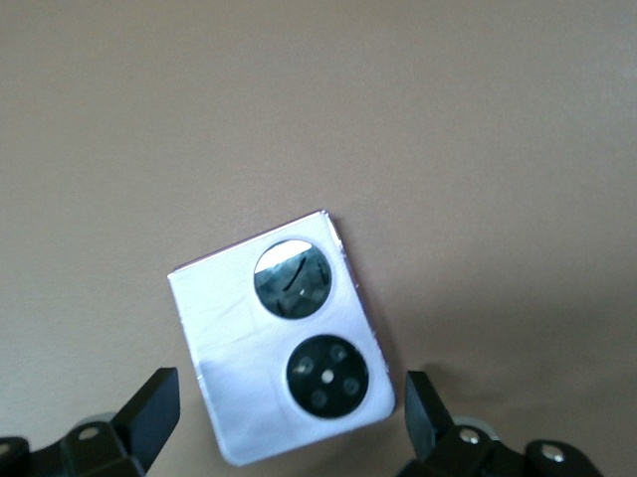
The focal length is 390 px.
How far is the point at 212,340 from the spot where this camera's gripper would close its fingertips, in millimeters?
39

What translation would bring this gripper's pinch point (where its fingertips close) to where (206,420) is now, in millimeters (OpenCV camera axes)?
(-41, 23, 10)

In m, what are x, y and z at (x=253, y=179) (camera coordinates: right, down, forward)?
(-0.032, -0.029, 0.185)

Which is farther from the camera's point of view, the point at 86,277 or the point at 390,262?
the point at 86,277

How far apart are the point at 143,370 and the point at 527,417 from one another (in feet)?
0.555

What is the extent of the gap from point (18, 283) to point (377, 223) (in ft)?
0.620

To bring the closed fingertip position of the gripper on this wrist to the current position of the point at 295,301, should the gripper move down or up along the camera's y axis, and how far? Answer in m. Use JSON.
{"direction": "up", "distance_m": 0.034}

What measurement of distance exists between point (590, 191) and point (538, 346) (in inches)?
2.65

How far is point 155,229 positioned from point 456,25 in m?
0.173

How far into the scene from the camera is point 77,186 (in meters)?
0.202

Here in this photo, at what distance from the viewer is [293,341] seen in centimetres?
15.9

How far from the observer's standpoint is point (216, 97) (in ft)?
0.635

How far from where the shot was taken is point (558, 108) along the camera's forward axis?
163mm

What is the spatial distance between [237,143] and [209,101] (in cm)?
2.8

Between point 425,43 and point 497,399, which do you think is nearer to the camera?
point 497,399

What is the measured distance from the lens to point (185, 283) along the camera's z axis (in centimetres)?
16.9

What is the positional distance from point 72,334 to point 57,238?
5.1 centimetres

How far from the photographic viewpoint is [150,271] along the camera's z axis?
7.40 inches

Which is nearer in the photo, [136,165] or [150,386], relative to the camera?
[150,386]

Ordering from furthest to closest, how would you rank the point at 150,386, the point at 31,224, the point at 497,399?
1. the point at 31,224
2. the point at 497,399
3. the point at 150,386

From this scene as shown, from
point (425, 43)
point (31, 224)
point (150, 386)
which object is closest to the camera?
point (150, 386)

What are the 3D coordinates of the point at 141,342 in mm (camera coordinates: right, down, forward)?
(-86, 49, 184)

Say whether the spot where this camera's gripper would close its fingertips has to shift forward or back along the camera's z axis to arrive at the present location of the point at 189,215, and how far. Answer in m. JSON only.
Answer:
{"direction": "forward", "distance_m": 0.024}

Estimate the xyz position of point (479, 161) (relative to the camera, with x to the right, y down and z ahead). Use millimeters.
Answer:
(69, -34, 167)

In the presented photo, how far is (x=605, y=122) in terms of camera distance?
159 mm

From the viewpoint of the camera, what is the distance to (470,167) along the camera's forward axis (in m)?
0.167

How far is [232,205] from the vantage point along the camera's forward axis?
18.5 centimetres
